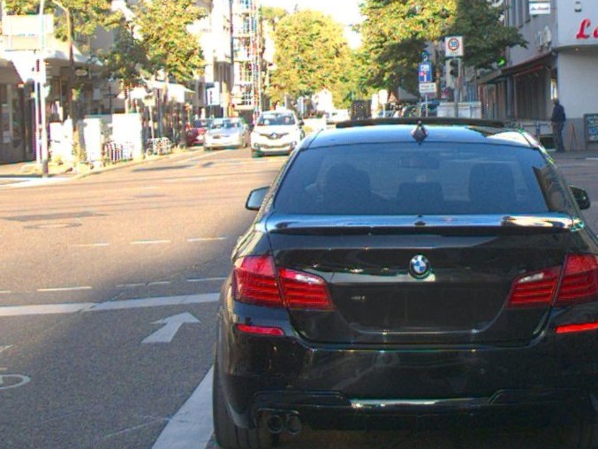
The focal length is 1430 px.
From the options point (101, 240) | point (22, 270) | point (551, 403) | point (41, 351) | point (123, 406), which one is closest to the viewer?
point (551, 403)

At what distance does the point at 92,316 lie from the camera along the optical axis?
1148 cm

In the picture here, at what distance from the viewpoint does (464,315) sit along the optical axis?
582 centimetres

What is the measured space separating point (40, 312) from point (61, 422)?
4294mm

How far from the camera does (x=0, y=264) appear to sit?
1520 cm

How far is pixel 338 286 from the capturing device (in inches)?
228

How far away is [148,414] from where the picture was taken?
25.0 ft

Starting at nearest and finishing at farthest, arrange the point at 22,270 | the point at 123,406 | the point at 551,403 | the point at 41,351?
the point at 551,403, the point at 123,406, the point at 41,351, the point at 22,270

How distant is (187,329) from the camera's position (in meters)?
10.6

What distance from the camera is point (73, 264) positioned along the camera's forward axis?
50.0ft

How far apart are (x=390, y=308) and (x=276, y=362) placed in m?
0.50

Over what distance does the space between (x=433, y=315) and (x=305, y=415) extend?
644mm

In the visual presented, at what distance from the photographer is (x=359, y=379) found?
574 cm

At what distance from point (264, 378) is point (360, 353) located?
449 millimetres

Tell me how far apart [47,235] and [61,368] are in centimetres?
970

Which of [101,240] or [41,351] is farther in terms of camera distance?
[101,240]

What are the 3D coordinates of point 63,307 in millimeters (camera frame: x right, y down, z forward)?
(-1916, 634, 12072)

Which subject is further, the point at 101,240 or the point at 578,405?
the point at 101,240

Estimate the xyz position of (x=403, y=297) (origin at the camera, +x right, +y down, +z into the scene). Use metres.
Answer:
(0.42, 0.28, 5.77)

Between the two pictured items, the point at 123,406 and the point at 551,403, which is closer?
the point at 551,403

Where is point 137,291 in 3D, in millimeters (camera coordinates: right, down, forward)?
(-1403, 552, 12830)

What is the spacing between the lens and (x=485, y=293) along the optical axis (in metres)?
5.82

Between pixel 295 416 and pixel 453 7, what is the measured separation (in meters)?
44.3
